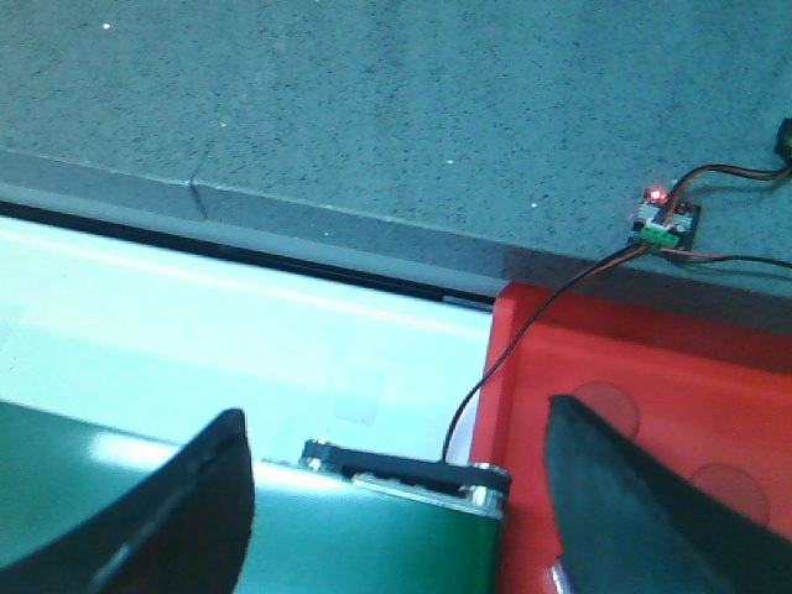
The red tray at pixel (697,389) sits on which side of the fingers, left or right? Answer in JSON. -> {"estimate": "right"}
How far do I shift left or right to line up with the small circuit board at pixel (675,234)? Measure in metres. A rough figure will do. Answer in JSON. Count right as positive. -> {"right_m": 0.16}
